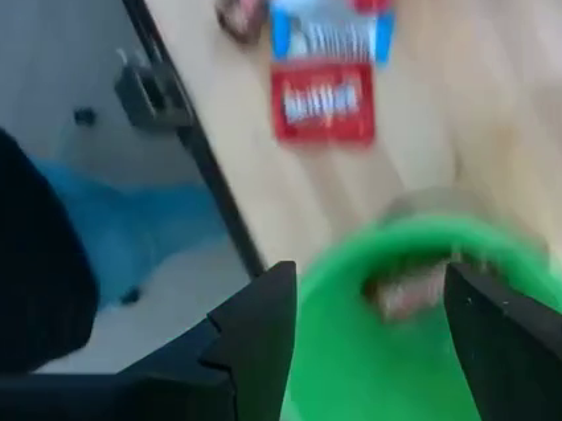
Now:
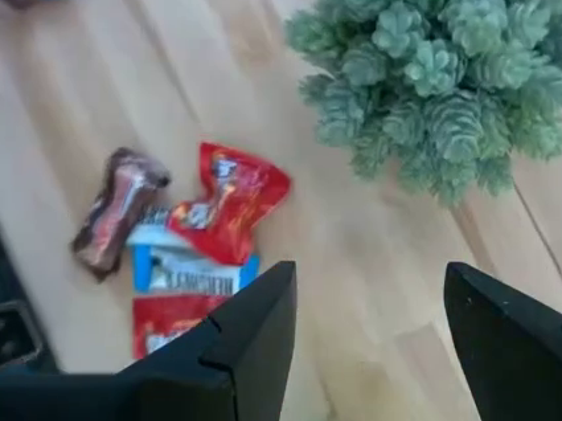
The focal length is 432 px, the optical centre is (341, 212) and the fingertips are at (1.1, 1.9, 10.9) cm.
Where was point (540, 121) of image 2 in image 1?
out of view
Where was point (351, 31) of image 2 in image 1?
out of view
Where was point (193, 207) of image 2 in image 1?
out of view
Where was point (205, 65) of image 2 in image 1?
out of view
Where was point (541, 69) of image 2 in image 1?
out of view
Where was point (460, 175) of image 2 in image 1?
out of view
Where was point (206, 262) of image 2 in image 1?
[344, 18]
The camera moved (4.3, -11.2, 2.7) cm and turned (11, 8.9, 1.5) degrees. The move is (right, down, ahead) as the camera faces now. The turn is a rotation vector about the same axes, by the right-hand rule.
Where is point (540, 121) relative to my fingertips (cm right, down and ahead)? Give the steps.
In image 1: out of view, so can't triangulate
Depth by eye ≈ 18.0 cm
Right of the camera = (x - centre x) * depth / focal length = (540 - 341) * 18.0 / 432 = 8.3 cm
Down from the camera = (y - centre y) * depth / focal length = (121 - 212) * 18.0 / 432 = -3.8 cm
From the fingertips = (right, down, depth) - fingertips = (8.3, -3.8, 18.0) - (1.1, 1.9, 10.9) = (7.2, -5.7, 7.1) cm
If I closed now, would that point be between the fingertips? no
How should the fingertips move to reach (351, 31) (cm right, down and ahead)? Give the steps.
In image 1: out of view, so can't triangulate
Depth by eye ≈ 18.8 cm
Right of the camera = (x - centre x) * depth / focal length = (351 - 341) * 18.8 / 432 = 0.4 cm
Down from the camera = (y - centre y) * depth / focal length = (31 - 212) * 18.8 / 432 = -7.9 cm
From the fingertips = (right, down, depth) - fingertips = (0.4, -7.9, 18.8) - (1.1, 1.9, 10.9) = (-0.7, -9.8, 7.9) cm
If I closed now, would that point be between the fingertips? no
